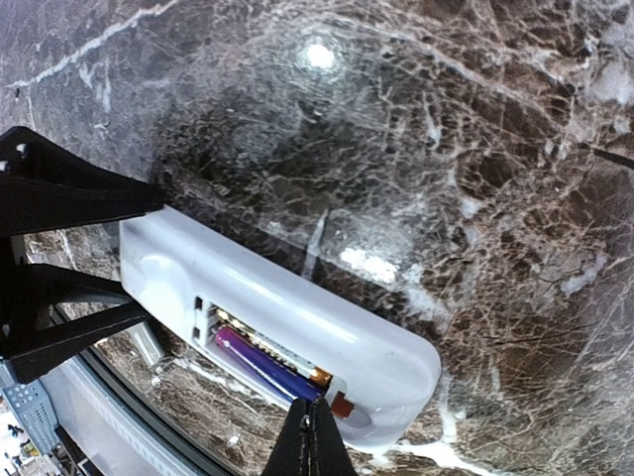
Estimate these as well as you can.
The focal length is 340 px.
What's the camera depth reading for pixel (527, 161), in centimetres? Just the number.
7

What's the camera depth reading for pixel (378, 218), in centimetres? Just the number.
9

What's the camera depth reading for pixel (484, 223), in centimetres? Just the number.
8

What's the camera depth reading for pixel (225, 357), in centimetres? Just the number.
11

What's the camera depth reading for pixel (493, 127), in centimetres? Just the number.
7

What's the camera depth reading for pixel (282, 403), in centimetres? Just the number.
10

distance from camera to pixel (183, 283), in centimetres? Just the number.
11

